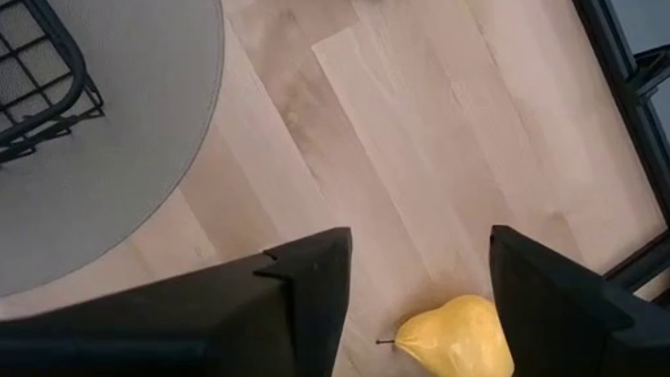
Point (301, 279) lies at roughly 0.07 metres from the camera.
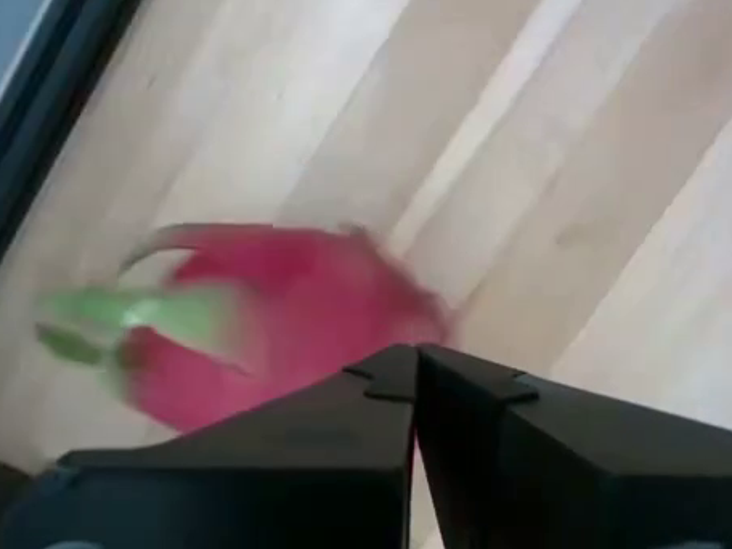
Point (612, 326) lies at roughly 0.23 metres from the camera.
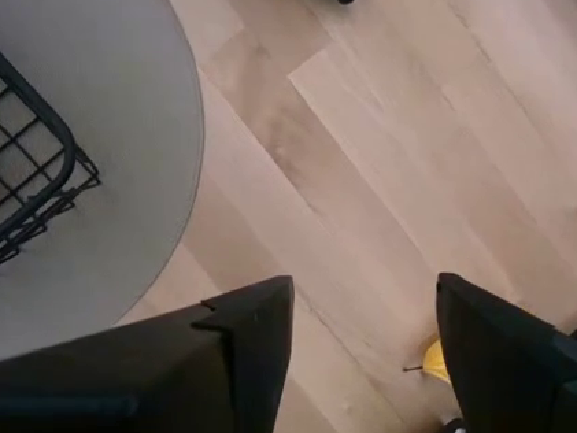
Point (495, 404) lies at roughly 0.07 metres from the camera.
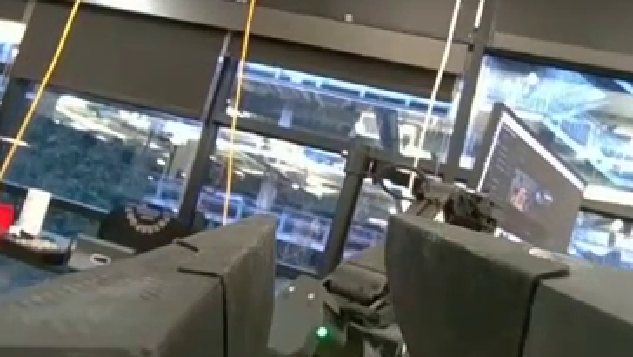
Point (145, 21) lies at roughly 3.37 metres from the camera.
